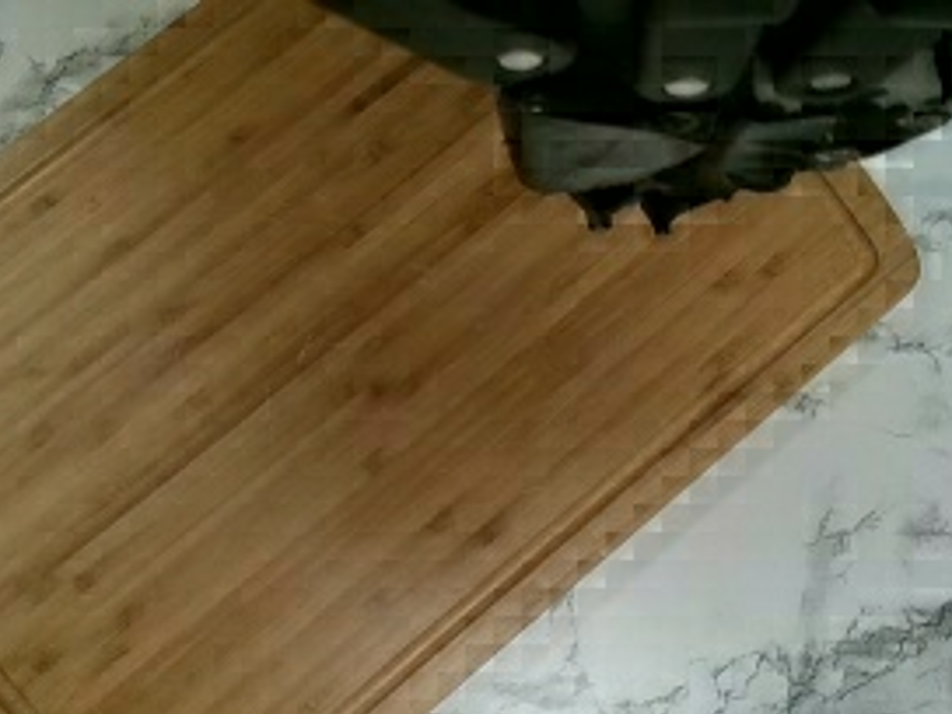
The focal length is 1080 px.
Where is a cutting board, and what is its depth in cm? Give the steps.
Pixel: (260, 474)
Edges: (97, 82), (545, 605)
Size in pixels = √((545 - 97)² + (605 - 82)²) = 689 px
Physical size ≈ 29.2 cm
Distance = focal length · physical size / size in pixels = 1080 · 29.2 / 689 = 45.8 cm
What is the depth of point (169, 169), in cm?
45.8
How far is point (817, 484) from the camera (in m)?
0.439
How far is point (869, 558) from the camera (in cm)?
43.2
